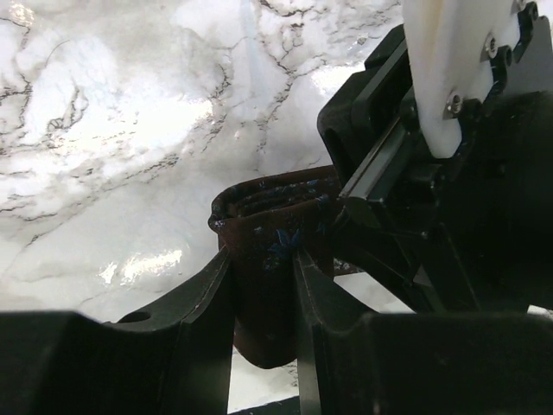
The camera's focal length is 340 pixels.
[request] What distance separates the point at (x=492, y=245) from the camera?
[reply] 3.1 in
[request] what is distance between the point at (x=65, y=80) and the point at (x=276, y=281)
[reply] 6.1 in
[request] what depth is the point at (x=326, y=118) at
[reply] 3.3 in
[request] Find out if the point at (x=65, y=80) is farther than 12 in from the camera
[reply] no
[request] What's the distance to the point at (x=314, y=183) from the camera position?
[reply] 6.7 in
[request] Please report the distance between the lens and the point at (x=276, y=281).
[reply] 4.9 in
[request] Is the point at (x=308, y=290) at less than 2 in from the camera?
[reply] no
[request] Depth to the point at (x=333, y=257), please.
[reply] 6.1 in
